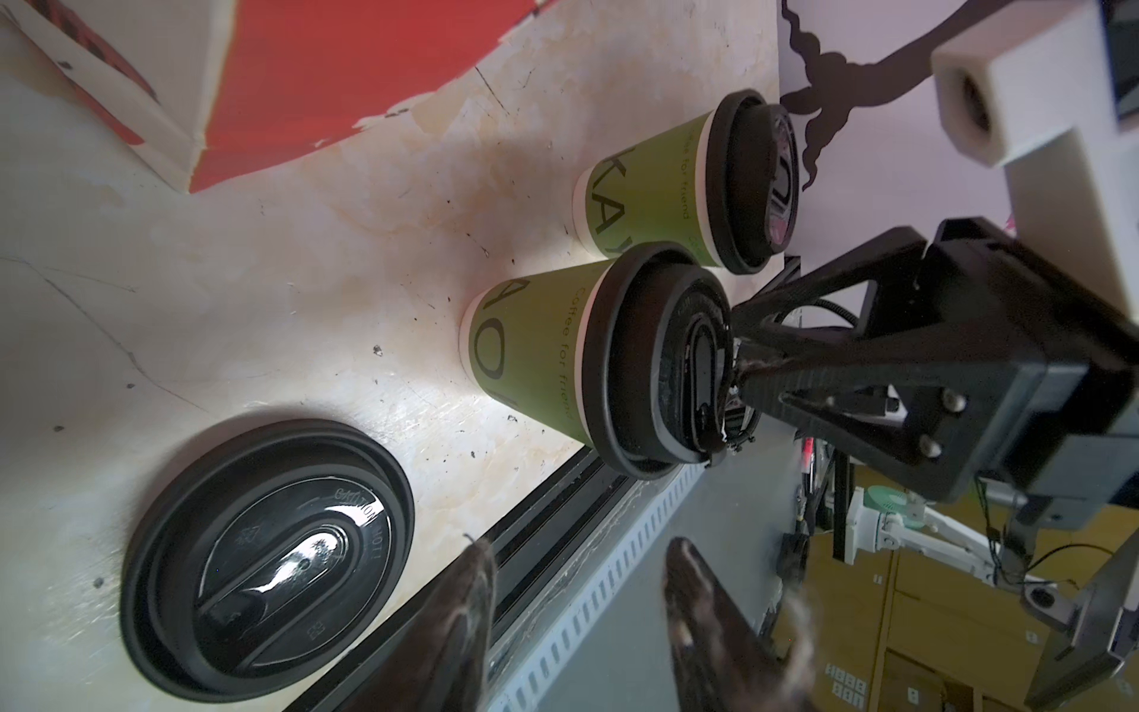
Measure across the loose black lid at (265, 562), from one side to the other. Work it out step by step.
Real size ≈ 8.2 cm
Edges: (192, 464), (334, 656)
Size in the image = √((334 - 192)² + (656 - 464)²) = 239 px
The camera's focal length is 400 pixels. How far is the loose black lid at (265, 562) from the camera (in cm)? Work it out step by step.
Distance = focal length · real size / size in the image = 400 · 8.2 / 239 = 13.7 cm
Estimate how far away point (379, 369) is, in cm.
18.4
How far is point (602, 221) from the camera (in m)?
0.252
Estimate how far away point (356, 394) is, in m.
0.178
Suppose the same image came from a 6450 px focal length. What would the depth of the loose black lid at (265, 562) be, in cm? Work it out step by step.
Distance = focal length · real size / size in the image = 6450 · 8.2 / 239 = 221.3 cm
